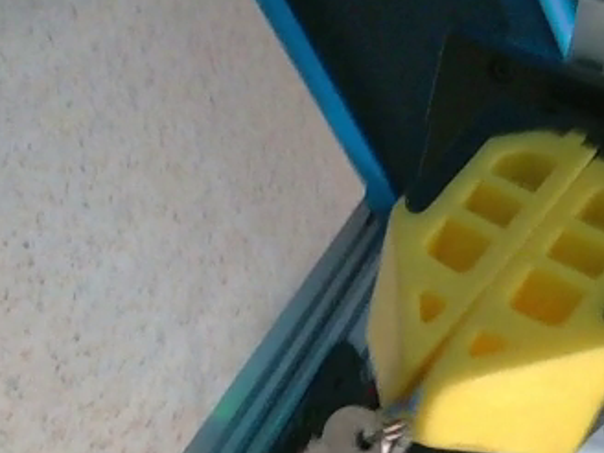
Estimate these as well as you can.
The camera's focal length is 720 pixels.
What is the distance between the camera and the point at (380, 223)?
It's roughly 70.3 centimeters from the lens.
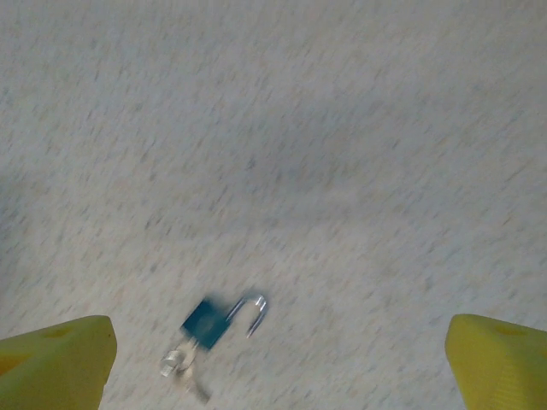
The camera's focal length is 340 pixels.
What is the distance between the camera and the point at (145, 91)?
It's roughly 26.8 centimeters from the lens.
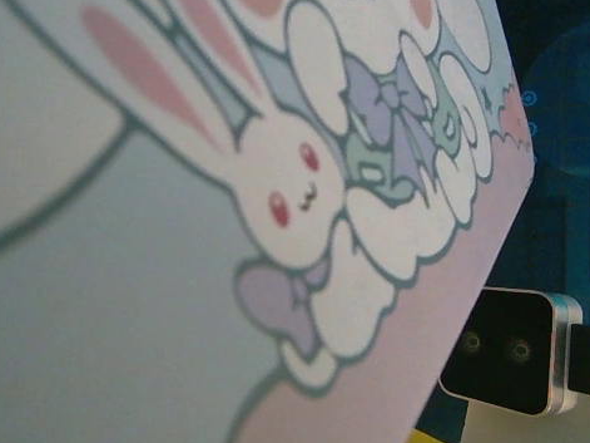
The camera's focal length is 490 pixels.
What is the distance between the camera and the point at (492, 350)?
It's roughly 17.8 centimeters from the lens.
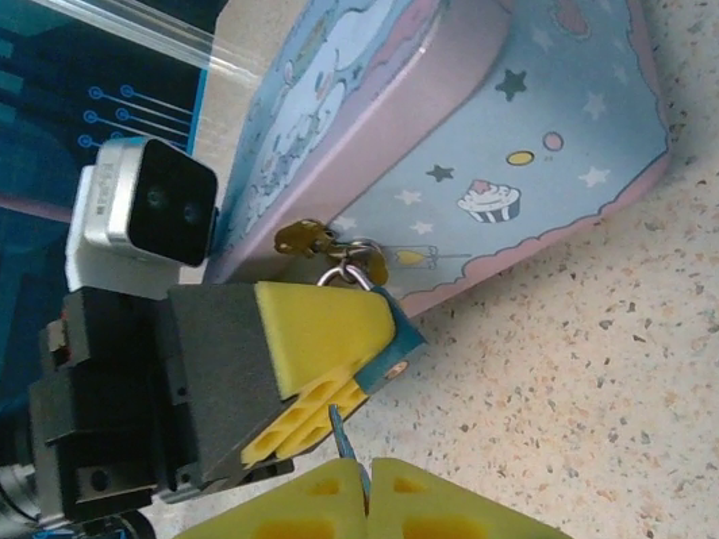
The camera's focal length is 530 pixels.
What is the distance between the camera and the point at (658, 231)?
It's roughly 15.9 centimeters from the lens.
